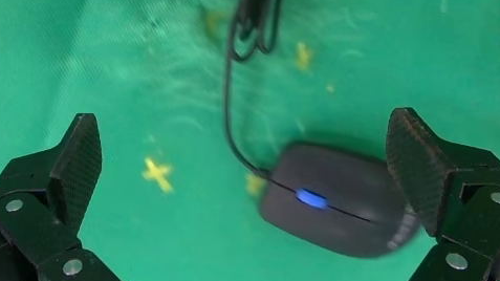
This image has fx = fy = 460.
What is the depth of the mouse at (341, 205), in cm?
28.1
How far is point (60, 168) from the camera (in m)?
0.11
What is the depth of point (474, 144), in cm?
30.6
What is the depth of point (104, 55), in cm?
22.6
